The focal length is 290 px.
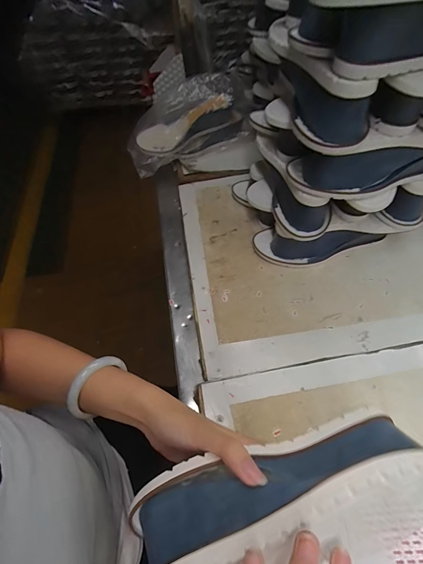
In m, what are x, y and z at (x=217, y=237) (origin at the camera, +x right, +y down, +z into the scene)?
(0.011, -0.083, 0.549)

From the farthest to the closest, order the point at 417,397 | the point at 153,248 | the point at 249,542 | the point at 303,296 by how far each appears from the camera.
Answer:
the point at 153,248, the point at 303,296, the point at 417,397, the point at 249,542

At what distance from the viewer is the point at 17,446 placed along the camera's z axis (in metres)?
0.200

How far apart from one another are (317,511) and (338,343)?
10.55 inches

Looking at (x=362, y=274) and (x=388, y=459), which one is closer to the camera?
(x=388, y=459)

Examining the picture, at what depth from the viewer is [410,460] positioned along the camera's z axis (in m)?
0.201

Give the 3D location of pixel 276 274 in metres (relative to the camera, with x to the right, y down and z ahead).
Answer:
(0.110, -0.012, 0.495)

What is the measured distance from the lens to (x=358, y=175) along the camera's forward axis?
1.276ft

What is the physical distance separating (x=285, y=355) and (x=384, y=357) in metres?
0.134

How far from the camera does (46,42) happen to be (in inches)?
72.56

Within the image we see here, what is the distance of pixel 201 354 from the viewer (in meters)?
0.433

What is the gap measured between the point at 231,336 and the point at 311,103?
1.035ft

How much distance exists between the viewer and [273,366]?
0.406 metres

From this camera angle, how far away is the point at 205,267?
508mm

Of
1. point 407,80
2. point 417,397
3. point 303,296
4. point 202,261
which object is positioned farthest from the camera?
point 202,261

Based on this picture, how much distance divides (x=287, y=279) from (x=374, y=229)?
0.152 metres

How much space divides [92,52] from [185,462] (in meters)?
2.586

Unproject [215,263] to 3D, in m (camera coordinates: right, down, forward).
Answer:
(0.007, -0.032, 0.515)

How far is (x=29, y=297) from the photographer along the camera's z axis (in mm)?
1741

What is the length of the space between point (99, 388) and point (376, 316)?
0.397 meters

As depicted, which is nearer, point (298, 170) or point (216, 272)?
point (298, 170)

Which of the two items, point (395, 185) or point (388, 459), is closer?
point (388, 459)

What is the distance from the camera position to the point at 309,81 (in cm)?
33.0
